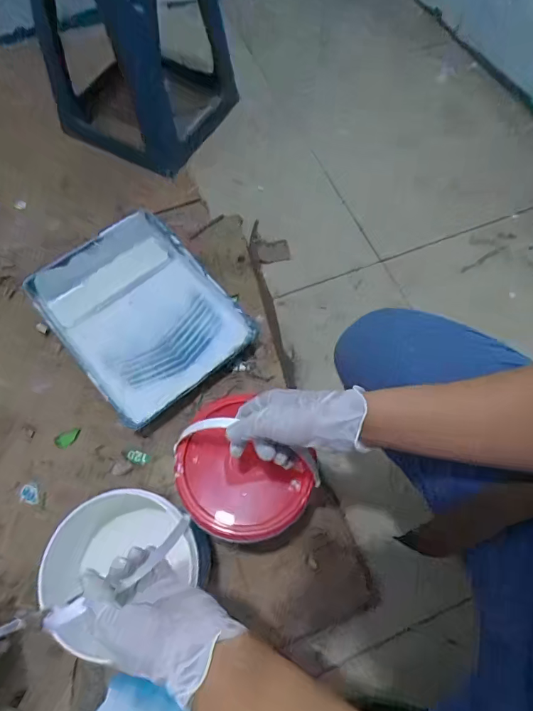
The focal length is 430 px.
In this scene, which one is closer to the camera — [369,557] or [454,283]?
[369,557]

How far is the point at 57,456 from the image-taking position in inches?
28.80

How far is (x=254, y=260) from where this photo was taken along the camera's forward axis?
898mm

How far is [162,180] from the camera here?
1.009 meters

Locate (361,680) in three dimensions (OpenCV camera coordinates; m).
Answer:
(0.131, 0.449, 0.595)

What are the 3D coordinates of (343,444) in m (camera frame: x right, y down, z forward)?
(0.071, 0.082, 0.395)

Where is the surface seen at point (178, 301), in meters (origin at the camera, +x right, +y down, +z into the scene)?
(-0.169, -0.103, 0.825)

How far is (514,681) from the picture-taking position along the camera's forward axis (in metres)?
0.346

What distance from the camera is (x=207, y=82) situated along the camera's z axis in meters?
1.215

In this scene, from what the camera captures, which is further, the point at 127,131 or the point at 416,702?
the point at 127,131

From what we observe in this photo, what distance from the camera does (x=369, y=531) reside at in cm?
67.4

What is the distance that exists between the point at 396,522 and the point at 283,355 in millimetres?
344

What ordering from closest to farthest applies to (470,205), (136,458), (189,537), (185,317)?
(189,537), (136,458), (185,317), (470,205)

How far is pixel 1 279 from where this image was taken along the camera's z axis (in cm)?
89.3

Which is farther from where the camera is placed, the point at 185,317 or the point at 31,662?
the point at 185,317

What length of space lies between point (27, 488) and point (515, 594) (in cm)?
69.0

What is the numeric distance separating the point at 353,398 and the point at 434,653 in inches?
18.21

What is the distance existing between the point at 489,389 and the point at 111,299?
71.9 cm

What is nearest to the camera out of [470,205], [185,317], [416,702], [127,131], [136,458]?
[416,702]

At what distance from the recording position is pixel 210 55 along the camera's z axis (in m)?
1.118

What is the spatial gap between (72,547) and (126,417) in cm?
24.9

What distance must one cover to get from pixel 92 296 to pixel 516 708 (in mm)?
845

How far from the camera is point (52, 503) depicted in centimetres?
70.1
